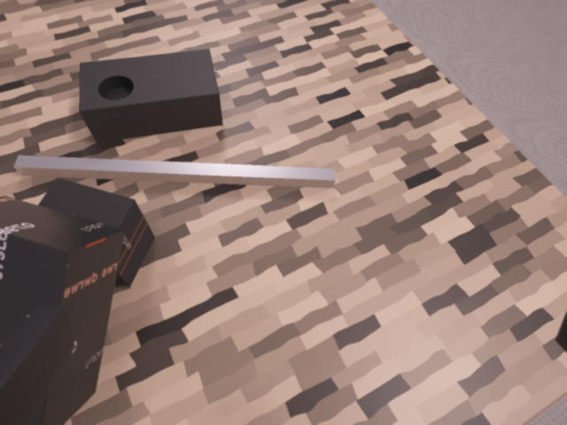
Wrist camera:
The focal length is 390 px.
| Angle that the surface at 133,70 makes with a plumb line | 90° |
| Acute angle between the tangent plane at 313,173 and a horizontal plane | 0° |
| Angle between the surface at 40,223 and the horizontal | 50° |
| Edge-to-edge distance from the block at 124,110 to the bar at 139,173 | 0.021 m |
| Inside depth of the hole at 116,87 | 0.011 m |
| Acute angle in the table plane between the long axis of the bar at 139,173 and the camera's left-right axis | 1° |
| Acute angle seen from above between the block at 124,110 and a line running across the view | 13° |
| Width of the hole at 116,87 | 0.024 m |
